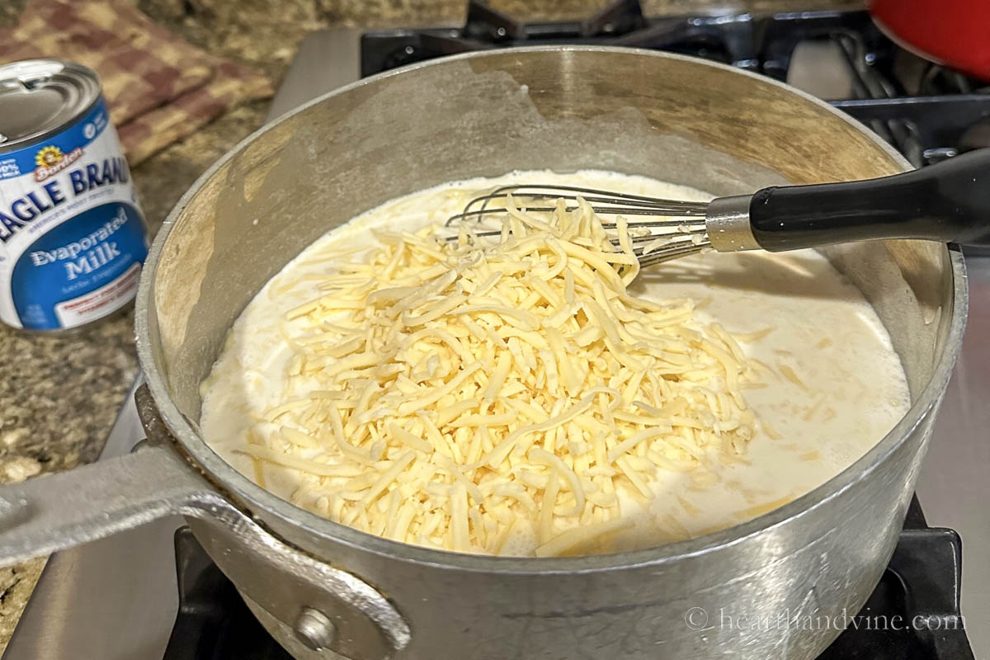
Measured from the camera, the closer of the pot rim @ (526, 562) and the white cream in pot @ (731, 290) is the pot rim.
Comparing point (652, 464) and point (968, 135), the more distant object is point (968, 135).
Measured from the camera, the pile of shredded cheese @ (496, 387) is 40.0 cm away.
